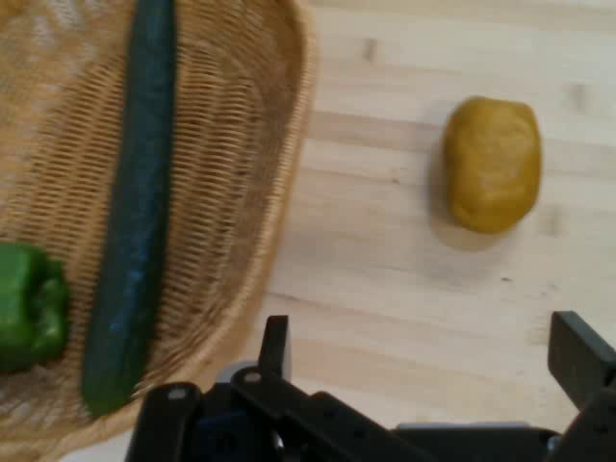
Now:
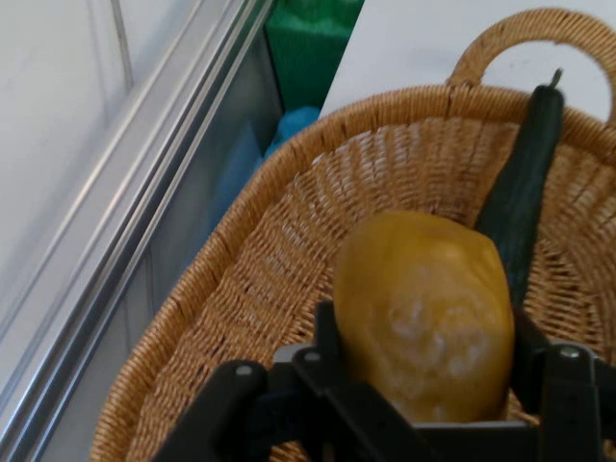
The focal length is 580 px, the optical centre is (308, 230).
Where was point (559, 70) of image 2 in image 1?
out of view
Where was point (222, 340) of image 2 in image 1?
out of view
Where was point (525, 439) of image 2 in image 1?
on the gripper
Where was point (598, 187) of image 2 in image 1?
out of view
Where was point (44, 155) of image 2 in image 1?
out of view
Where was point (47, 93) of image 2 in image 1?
out of view
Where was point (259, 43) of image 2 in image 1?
out of view
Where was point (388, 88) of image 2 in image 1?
out of view
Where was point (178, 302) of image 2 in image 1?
out of view
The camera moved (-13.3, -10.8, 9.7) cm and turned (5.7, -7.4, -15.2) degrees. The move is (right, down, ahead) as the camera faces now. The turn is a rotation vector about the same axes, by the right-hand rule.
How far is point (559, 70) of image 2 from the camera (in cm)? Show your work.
In image 1: out of view, so can't triangulate
Depth by eye ≈ 44.5 cm
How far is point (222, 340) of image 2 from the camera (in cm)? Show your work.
In image 1: out of view, so can't triangulate
Depth by eye ≈ 35.3 cm
